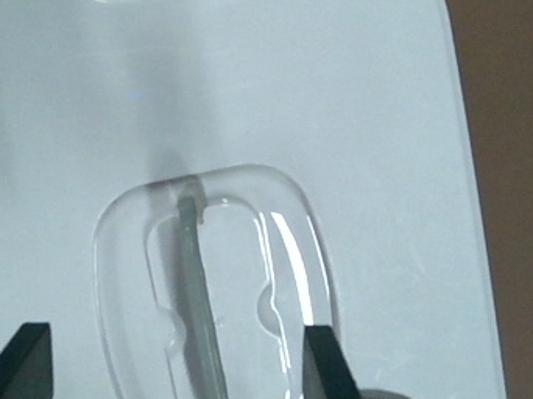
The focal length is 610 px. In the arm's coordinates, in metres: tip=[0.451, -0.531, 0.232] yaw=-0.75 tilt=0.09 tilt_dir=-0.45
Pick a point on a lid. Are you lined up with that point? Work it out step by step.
Lid: pixel (200, 155)
Spot straight below the gripper: (171, 284)
Offset right in the picture ≈ 0.012 m
Offset up in the picture ≈ 0.053 m
Picture right, in the arm's axes = (cos(yaw), sin(yaw)) = (cos(-0.75), sin(-0.75)) = (0.732, -0.682)
Picture up, in the arm's axes = (-sin(yaw), cos(yaw)) = (0.682, 0.732)
Move = offset right × picture right + offset up × picture up = 0.012 × (0.732, -0.682) + 0.053 × (0.682, 0.732) = (0.045, 0.031) m
Goal = tip + move = (0.451, -0.531) + (0.045, 0.031) = (0.496, -0.500) m
Length of the move = √(0.045² + 0.031²) = 0.055 m
Lined up (within 0.02 m)? 0.055 ≥ 0.02, so no
